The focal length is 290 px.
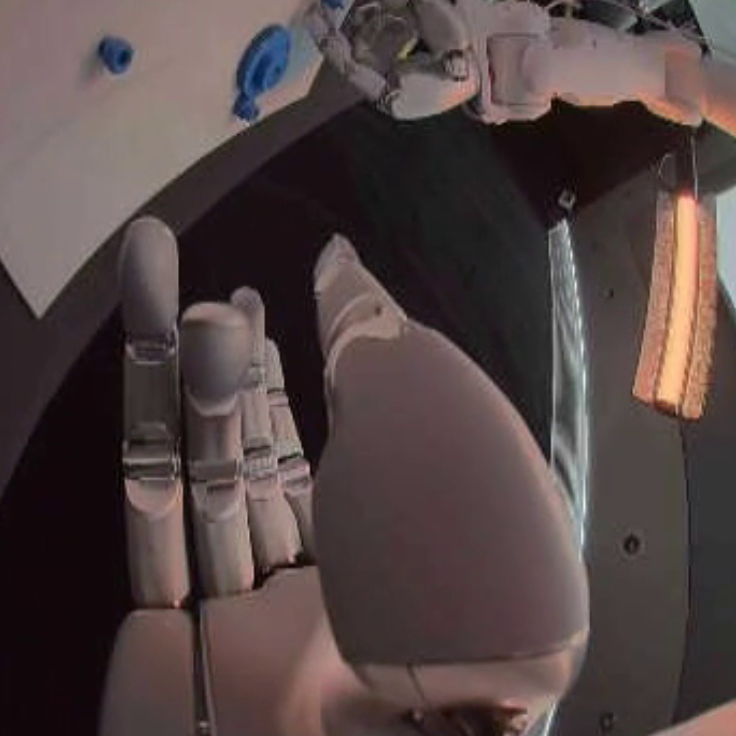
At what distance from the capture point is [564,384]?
6.205ft

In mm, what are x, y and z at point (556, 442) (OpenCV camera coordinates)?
(1323, 394, 1768)

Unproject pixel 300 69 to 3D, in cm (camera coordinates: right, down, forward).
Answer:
(-7.6, -29.1, 27.8)

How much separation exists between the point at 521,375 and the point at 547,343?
0.67 metres

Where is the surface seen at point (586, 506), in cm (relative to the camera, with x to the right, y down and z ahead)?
(131.3, 63.3, 137.3)

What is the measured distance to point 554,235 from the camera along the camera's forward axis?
2.57 meters

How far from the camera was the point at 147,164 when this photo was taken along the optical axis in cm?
16.5

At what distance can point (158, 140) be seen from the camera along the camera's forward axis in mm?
160

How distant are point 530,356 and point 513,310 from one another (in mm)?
296

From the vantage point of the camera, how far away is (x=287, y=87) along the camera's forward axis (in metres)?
0.29

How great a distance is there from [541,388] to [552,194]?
1.72 meters

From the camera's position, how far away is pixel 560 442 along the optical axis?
1.74m

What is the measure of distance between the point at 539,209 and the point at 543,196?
0.14m

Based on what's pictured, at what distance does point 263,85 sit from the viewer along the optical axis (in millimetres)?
212

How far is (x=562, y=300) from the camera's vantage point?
2.20 metres

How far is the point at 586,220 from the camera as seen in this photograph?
2186mm

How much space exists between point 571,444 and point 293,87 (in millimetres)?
2101

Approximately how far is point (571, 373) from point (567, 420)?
1.014 ft
